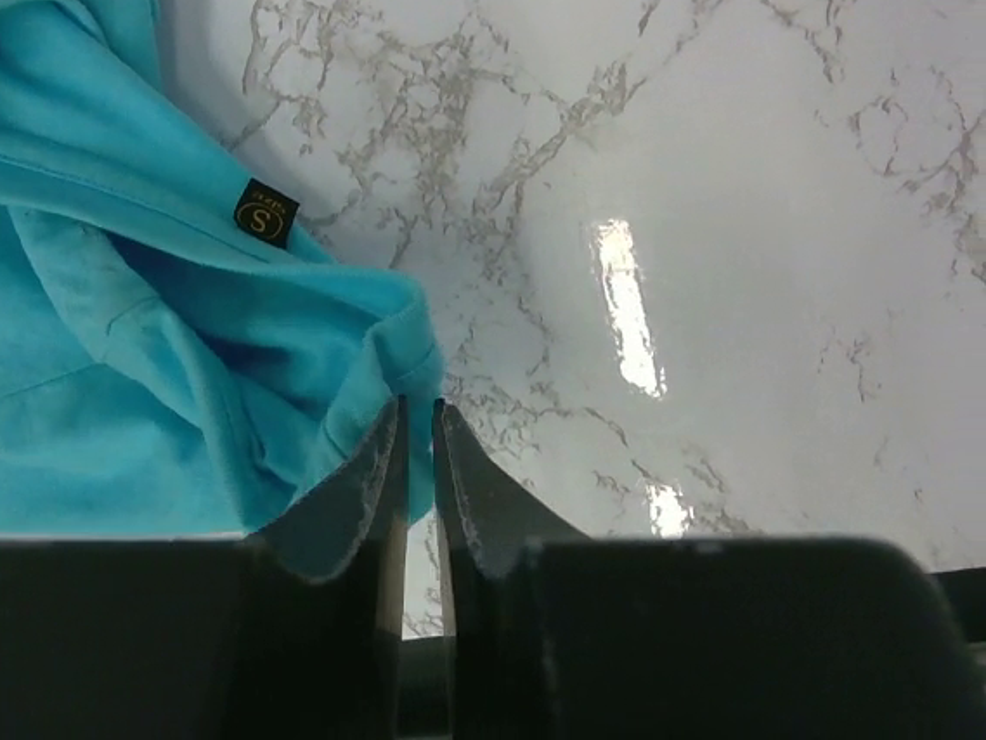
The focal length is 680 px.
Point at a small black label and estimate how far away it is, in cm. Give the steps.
Location: (264, 212)
Edge pixels: (239, 199), (292, 226)
Size in the image = √((292 − 239)² + (226 − 199)²) = 59 px
Real size ≈ 1.7 cm
Depth = focal length × real size / size in the image = 680 × 1.7 / 59 = 19.6 cm
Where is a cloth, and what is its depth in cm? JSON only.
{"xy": [106, 363], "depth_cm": 18.7}
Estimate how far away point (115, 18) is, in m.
0.19
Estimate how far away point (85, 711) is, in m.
0.03
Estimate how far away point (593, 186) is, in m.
0.20
